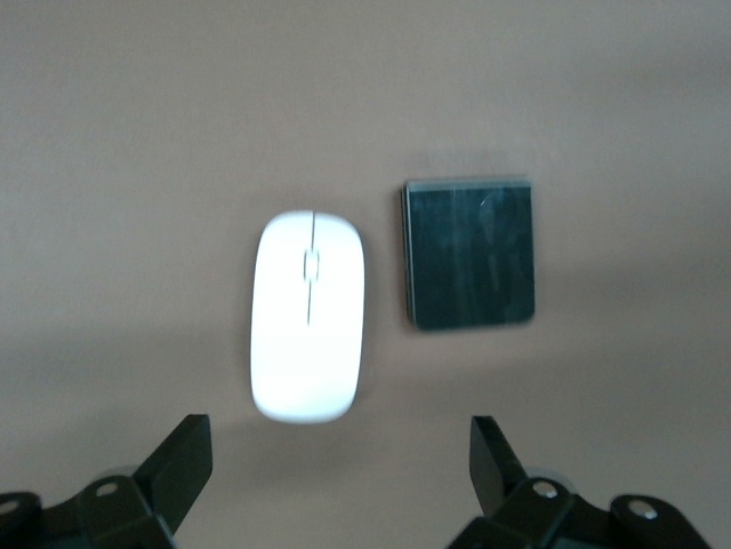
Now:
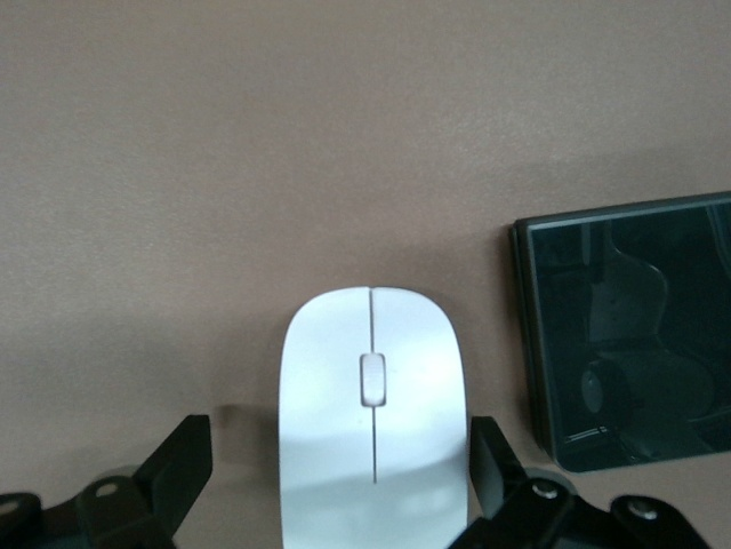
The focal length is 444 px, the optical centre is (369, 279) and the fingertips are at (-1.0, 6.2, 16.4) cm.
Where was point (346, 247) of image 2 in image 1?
[300, 191]
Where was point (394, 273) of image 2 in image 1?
[328, 207]
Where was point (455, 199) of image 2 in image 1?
[369, 166]
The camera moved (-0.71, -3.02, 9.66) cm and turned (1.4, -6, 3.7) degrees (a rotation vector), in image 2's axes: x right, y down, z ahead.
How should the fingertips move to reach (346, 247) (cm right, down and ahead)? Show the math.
Match in image 1: (300, 191)
Lens distortion: small
Corrected for the turn = (300, 191) rotated by (-1.4, 6, -3.7) degrees = (342, 206)
Parallax in y = 206 − 247 = -41 px
Pixels from centre = 206 − 279 = -73 px
Depth = (focal length × move down − pixels from centre × move ahead) ÷ parallax = (444 × (-3.02) − (-73) × 9.66) ÷ (-41) = (-1340.88 − (-705.18)) ÷ (-41) = -635.7 ÷ (-41) = 15.5 cm
Right of the camera = (x − centre x) × depth ÷ focal length = (346 − 369) × 15.5 ÷ 444 = -0.8 cm
Down from the camera = (y − centre y) × depth ÷ focal length = (247 − 279) × 15.5 ÷ 444 = -1.1 cm
Offset = (right, down, depth) − fingertips = (-0.8, -1.1, 15.5) − (-1.0, 6.2, 16.4) = (0.2, -7.3, -0.9) cm
Would closing now pinch that exact spot? no
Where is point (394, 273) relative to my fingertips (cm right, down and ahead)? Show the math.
Match in image 1: (328, 207)
Lens distortion: small
Corrected for the turn = (328, 207) rotated by (-1.4, 6, -3.7) degrees = (370, 220)
Parallax in y = 220 − 273 = -53 px
Pixels from centre = 220 − 279 = -59 px
Depth = (focal length × move down − pixels from centre × move ahead) ÷ parallax = (444 × (-3.02) − (-59) × 9.66) ÷ (-53) = (-1340.88 − (-569.94)) ÷ (-53) = -770.94 ÷ (-53) = 14.5 cm
Right of the camera = (x − centre x) × depth ÷ focal length = (394 − 369) × 14.5 ÷ 444 = 0.8 cm
Down from the camera = (y − centre y) × depth ÷ focal length = (273 − 279) × 14.5 ÷ 444 = -0.2 cm
Offset = (right, down, depth) − fingertips = (0.8, -0.2, 14.5) − (-1.0, 6.2, 16.4) = (1.8, -6.4, -1.9) cm
Would closing now pinch that exact spot? no
